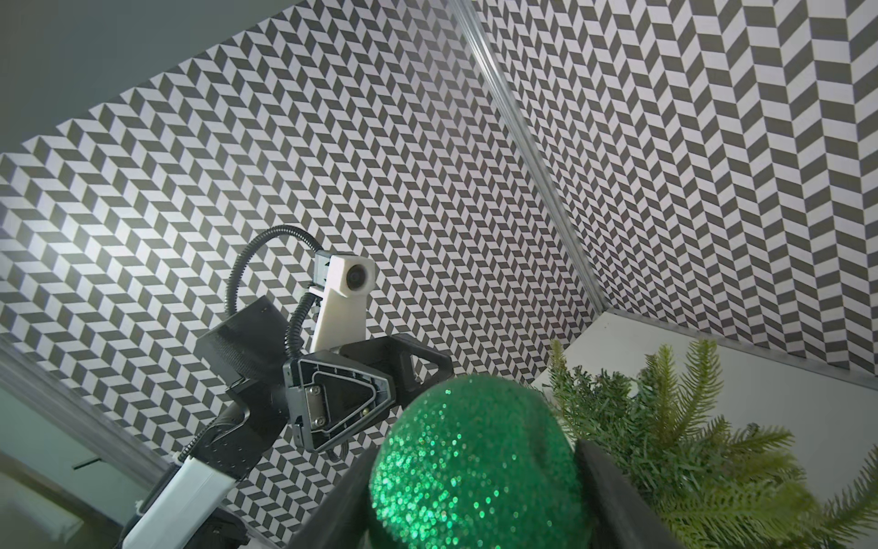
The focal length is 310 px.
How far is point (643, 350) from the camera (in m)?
0.684
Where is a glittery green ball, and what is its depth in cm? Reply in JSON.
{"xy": [473, 473], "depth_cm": 6.7}
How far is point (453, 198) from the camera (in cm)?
73.3
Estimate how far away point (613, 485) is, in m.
0.070
